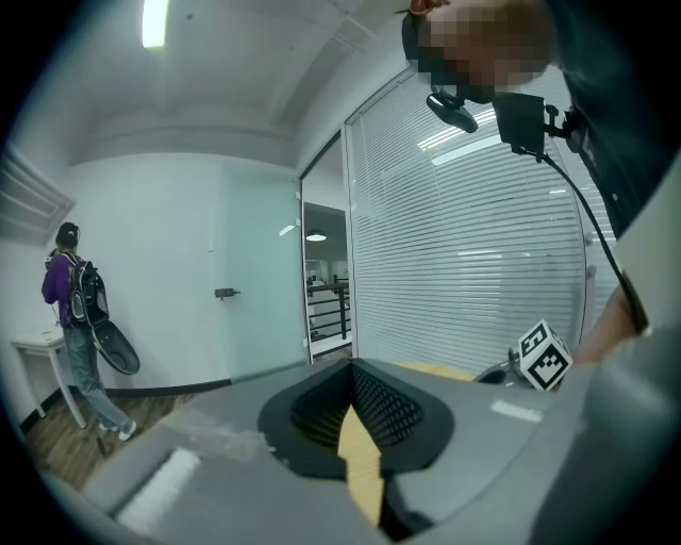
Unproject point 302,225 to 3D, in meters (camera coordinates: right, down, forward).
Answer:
(-0.477, -0.566, 1.731)

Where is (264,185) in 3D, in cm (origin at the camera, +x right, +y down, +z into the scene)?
(-86.7, -96.5, 148.7)

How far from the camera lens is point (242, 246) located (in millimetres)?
1371

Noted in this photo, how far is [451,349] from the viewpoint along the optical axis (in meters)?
0.59

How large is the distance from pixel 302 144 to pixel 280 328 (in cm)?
214.5

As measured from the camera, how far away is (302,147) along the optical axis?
1.57m

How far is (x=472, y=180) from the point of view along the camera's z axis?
1.572ft

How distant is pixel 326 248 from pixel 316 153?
4.225 feet

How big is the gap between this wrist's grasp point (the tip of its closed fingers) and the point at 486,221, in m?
0.68

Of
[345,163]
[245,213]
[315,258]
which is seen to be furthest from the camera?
[315,258]

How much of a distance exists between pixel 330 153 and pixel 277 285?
4.681 ft

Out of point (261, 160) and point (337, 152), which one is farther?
point (261, 160)

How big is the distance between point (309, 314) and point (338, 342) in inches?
30.50

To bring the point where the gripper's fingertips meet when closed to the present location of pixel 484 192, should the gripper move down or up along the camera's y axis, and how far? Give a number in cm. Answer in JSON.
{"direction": "up", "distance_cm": 37.0}

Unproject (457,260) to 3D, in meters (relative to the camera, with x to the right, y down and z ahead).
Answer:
(0.456, -0.060, 0.573)

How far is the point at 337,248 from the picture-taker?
2446mm

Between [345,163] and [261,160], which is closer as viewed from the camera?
[345,163]

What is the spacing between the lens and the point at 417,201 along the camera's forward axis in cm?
68.8

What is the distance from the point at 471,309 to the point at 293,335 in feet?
5.37

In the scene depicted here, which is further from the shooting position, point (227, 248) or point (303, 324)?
point (303, 324)

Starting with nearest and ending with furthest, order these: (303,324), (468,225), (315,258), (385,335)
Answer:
(468,225) → (385,335) → (303,324) → (315,258)

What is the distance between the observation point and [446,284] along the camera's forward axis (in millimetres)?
611

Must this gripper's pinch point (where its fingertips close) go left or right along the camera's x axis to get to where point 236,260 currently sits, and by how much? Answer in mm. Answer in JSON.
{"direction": "left", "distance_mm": 1030}

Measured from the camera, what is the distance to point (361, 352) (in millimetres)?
1003

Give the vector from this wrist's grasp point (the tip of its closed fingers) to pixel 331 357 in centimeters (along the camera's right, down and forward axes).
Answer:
(-18.9, 105.1, 189.5)

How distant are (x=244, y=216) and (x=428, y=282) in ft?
5.44

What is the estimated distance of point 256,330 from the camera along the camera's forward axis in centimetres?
142.5
